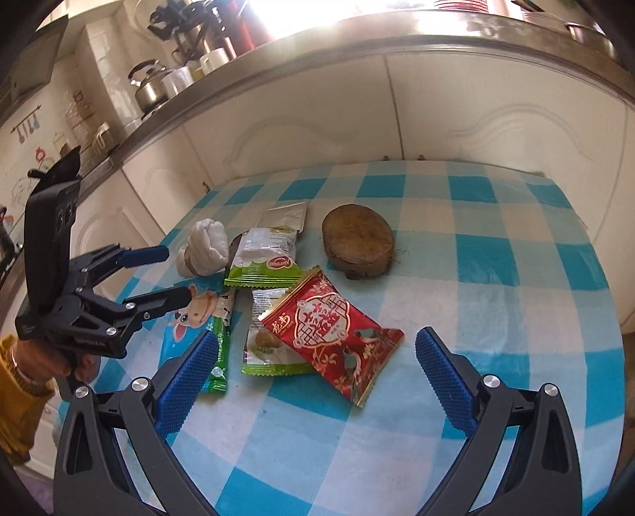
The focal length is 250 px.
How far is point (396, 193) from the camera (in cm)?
26.3
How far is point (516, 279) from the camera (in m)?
0.15
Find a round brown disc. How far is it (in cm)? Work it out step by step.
Pixel: (358, 239)
Edge pixels: (323, 242), (393, 238)
Span in pixels = √((393 - 323)² + (242 - 238)²) = 70 px
Real span ≈ 5.8 cm
Distance = focal length × real span / span in pixels = 250 × 5.8 / 70 = 20.7 cm
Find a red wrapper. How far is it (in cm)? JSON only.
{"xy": [342, 343], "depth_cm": 13.3}
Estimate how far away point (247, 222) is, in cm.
30.9
